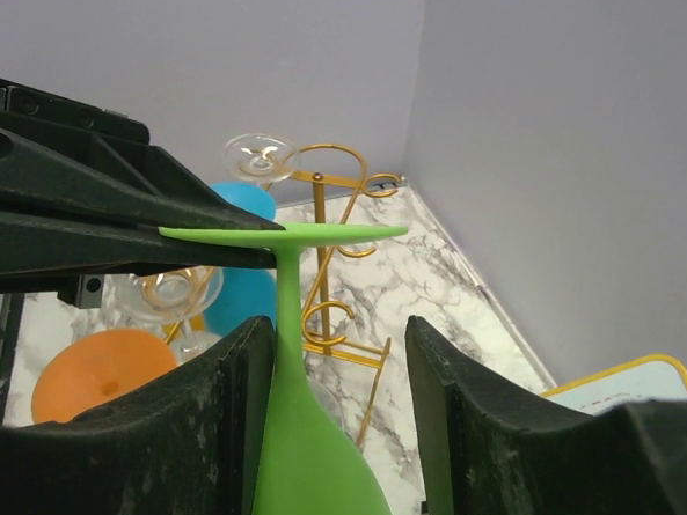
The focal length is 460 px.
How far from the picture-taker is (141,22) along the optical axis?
0.642 meters

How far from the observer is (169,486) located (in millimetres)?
67

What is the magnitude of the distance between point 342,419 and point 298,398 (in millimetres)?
488

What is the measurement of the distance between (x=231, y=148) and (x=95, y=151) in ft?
0.850

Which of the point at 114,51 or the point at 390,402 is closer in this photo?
the point at 390,402

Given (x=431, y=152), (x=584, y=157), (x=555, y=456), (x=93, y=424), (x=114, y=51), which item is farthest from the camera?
(x=431, y=152)

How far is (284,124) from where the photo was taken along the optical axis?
0.827 metres

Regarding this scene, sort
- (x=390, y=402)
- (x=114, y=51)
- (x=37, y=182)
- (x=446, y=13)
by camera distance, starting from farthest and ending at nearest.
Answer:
(x=446, y=13) > (x=114, y=51) > (x=390, y=402) > (x=37, y=182)

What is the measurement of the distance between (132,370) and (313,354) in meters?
0.414

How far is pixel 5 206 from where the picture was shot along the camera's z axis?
0.127m

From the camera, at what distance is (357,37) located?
0.762 m

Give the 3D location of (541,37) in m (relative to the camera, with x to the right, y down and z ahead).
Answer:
(0.233, -0.258, 0.527)

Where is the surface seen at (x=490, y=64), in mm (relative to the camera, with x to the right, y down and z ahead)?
(205, -270, 630)

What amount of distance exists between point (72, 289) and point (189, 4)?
0.605 meters

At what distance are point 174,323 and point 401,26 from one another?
679 mm

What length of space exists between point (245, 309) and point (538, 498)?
38.2 cm

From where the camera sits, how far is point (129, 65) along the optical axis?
675 millimetres

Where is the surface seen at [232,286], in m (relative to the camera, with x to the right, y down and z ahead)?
(-0.098, 0.026, 0.403)

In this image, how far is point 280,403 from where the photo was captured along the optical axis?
13.6cm

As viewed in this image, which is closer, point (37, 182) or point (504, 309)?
point (37, 182)

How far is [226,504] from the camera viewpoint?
0.093 metres

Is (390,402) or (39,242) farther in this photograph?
(390,402)

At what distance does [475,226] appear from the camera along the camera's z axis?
2.513 feet
